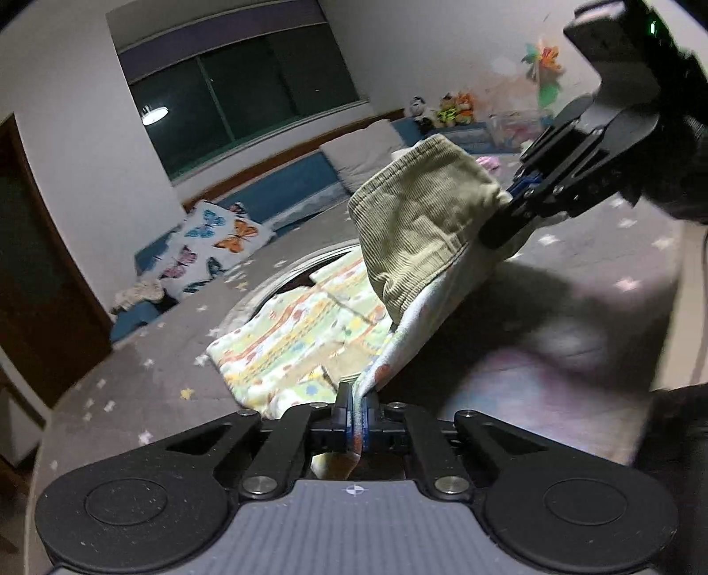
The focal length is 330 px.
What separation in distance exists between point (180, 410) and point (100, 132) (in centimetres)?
202.5

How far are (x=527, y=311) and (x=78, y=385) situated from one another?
30.99 inches

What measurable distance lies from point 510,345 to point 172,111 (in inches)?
114.13

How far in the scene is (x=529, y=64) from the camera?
1422 mm

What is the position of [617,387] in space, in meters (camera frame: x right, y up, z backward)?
(0.175, -0.051, -0.166)

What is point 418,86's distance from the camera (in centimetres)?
224.5

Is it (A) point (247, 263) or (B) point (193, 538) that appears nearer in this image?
(B) point (193, 538)

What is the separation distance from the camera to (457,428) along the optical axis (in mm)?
94

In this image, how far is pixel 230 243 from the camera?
5.085ft

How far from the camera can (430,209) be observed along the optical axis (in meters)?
0.187

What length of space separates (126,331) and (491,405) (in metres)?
1.329

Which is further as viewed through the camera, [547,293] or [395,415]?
[547,293]

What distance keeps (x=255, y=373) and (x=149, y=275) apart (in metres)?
1.509

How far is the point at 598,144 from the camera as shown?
5.01 inches

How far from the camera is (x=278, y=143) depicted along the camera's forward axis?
241.0cm

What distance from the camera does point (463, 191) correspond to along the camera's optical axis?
18.5 cm

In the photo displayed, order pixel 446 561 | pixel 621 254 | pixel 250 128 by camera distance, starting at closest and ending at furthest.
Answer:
pixel 446 561, pixel 621 254, pixel 250 128

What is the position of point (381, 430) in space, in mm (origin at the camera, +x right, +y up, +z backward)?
(8, -38, -101)

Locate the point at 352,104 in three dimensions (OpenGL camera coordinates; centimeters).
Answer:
(-4.7, 199.5, -273.5)

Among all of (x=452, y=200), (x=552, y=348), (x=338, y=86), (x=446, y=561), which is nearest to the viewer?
(x=446, y=561)

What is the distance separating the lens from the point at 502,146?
1.818 metres

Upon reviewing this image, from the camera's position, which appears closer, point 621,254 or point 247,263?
point 621,254

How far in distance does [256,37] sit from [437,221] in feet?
10.619
